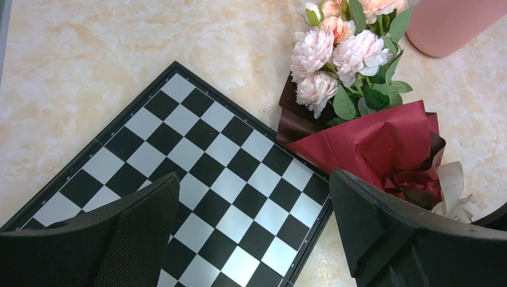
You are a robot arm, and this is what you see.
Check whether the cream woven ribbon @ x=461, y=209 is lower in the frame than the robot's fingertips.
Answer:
Yes.
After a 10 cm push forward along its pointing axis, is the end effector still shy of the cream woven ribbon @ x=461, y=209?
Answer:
No.
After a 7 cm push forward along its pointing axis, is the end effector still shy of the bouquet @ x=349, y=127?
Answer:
Yes.
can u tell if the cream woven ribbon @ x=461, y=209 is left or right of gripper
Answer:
right
